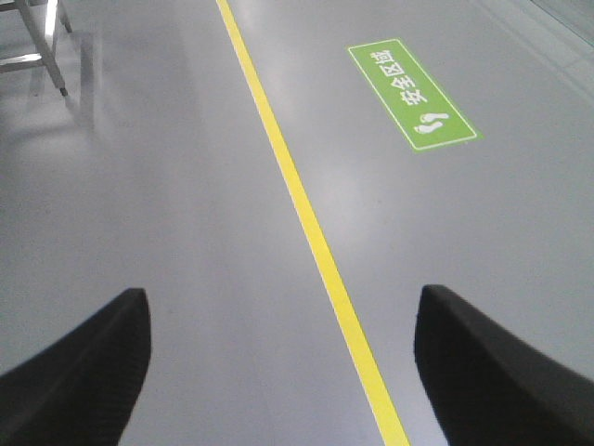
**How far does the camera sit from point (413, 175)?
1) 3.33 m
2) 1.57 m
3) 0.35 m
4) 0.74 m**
2

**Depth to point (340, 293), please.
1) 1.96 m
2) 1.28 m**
2

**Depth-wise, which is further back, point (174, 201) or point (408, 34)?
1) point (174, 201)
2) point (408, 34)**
2

